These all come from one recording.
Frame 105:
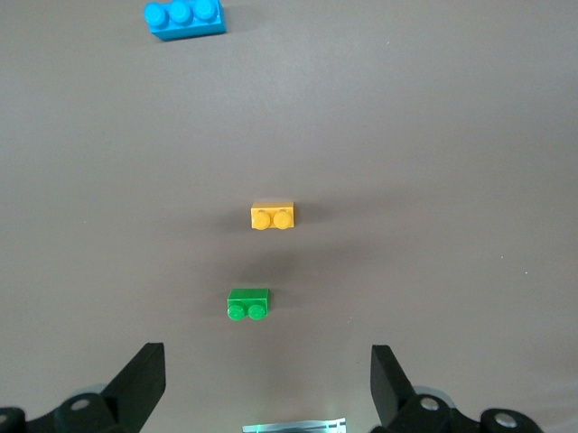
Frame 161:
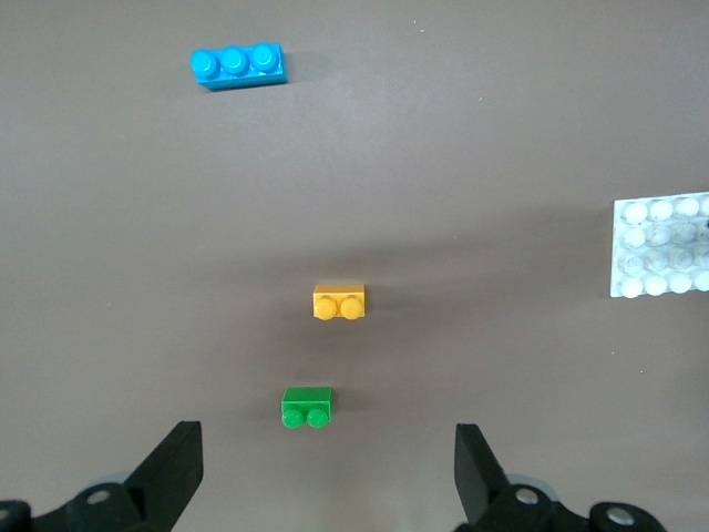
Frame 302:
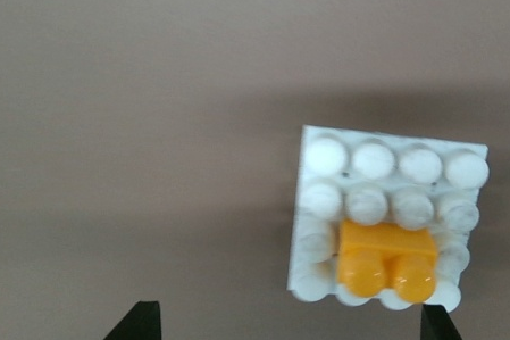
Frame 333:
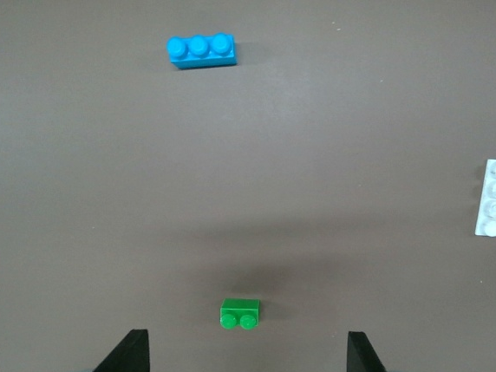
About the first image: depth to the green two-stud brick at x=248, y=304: 21 in.
